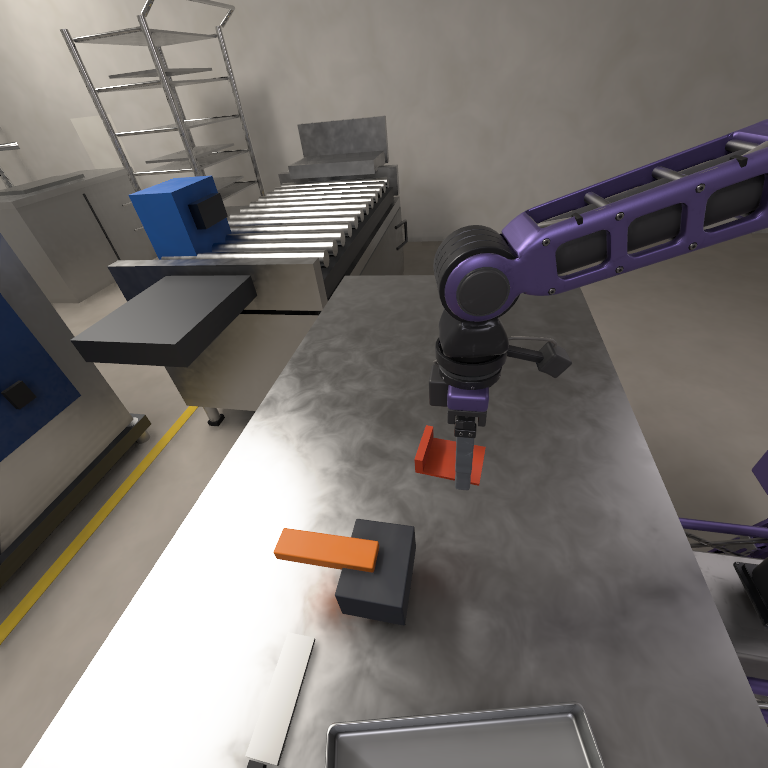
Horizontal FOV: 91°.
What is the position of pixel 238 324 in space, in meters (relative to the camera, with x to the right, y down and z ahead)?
(-0.589, -0.241, 1.531)

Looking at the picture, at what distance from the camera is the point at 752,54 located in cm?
269.8

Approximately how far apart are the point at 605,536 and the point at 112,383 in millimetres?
2869

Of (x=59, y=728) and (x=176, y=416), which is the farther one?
(x=176, y=416)

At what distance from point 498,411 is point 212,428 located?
1.754 metres

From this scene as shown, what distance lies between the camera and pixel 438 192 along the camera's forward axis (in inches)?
144.61

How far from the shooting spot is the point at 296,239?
5.694 feet

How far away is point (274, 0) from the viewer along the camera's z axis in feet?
9.918

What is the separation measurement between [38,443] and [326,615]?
169.1cm

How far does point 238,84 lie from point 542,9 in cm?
257.0

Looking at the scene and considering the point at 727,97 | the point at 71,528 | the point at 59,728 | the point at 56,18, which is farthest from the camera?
the point at 56,18

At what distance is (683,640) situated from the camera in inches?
17.35

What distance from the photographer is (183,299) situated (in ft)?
4.145

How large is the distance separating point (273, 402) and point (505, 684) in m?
0.641

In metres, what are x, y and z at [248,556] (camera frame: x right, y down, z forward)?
(-0.204, 0.260, 0.570)

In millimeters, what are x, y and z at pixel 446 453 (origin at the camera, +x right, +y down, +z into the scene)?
(82, 91, 497)

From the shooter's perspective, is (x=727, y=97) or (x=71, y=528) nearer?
(x=71, y=528)

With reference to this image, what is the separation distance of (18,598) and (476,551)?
184.3cm

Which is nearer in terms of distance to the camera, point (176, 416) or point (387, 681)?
point (387, 681)

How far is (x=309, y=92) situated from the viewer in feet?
11.045

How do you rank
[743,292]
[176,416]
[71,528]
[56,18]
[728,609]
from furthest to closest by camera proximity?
[56,18], [743,292], [176,416], [71,528], [728,609]

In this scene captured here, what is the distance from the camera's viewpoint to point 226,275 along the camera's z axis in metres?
1.394

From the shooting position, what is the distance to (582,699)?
40.9 cm
